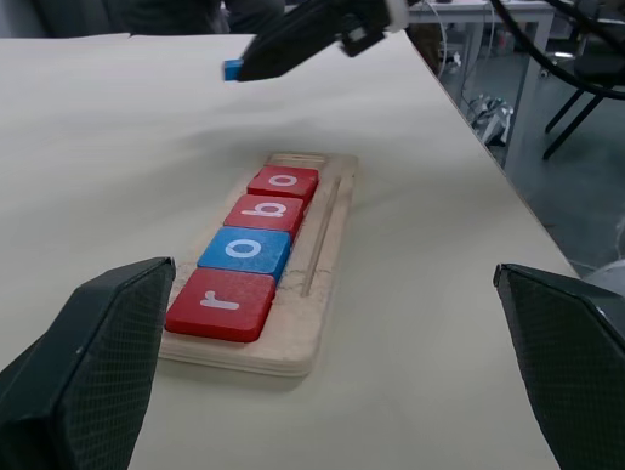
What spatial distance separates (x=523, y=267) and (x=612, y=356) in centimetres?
3.1

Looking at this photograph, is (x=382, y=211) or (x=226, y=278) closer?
(x=226, y=278)

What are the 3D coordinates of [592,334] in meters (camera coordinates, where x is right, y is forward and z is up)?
(0.040, 0.068, -0.014)

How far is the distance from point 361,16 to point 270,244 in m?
0.150

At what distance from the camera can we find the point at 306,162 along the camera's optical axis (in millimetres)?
255

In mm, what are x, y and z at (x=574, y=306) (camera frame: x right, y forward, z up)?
(40, 73, -11)

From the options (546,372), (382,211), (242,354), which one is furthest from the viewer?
(382,211)

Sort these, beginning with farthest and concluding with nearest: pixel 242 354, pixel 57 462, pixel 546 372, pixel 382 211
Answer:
1. pixel 382 211
2. pixel 242 354
3. pixel 546 372
4. pixel 57 462

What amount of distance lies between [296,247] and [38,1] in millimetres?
1011

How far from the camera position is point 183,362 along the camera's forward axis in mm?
136

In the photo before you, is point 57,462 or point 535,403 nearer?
point 57,462

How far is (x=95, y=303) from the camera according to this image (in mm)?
68

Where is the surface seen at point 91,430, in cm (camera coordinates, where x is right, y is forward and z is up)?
(-2.9, 6.0, -2.5)

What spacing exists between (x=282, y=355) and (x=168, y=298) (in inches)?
1.76

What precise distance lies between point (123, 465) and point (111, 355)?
0.019 meters

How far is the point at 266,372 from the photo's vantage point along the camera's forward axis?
133 mm

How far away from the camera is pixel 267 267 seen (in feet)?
0.521

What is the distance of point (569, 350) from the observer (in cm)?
7.3

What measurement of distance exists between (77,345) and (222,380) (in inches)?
2.98

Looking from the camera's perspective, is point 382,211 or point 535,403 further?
point 382,211

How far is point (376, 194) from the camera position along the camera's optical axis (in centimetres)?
23.5

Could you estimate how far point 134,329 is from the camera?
0.243 feet

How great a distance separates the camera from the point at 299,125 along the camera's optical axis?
0.281 m
